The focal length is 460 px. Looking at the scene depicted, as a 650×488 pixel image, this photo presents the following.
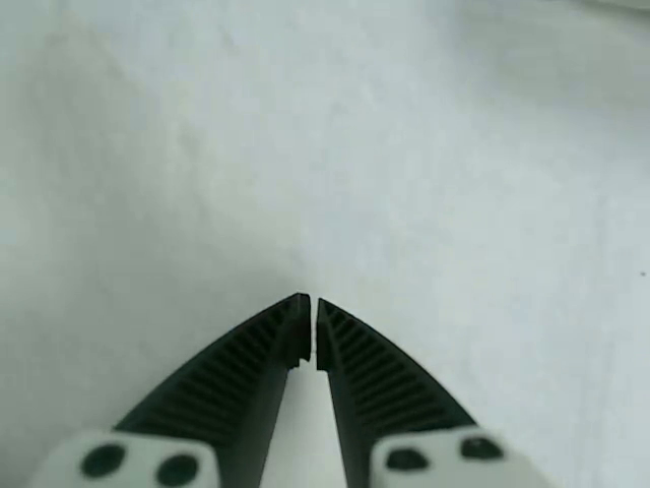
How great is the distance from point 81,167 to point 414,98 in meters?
0.107

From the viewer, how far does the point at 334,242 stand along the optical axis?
143mm

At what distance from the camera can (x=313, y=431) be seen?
13.7 centimetres

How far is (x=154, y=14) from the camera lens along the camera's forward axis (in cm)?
14.9

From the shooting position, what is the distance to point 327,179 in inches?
5.69

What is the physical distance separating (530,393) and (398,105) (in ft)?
0.323

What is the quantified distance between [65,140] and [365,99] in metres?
0.095

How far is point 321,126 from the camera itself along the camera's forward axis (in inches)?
5.76

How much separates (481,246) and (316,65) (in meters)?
0.078

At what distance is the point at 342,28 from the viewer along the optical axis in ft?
0.492

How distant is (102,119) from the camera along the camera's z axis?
0.476 ft

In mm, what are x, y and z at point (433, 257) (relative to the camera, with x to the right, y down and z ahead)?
(30, 4, 143)

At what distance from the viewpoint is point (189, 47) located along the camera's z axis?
14.8 cm

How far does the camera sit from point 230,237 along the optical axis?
0.142m

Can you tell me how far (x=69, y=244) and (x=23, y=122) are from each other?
4.2 cm

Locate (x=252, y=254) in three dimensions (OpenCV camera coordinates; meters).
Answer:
(-0.026, 0.003, 0.142)

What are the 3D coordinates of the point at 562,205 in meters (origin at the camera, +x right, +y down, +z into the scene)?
(0.071, -0.012, 0.145)

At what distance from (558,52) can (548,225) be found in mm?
57
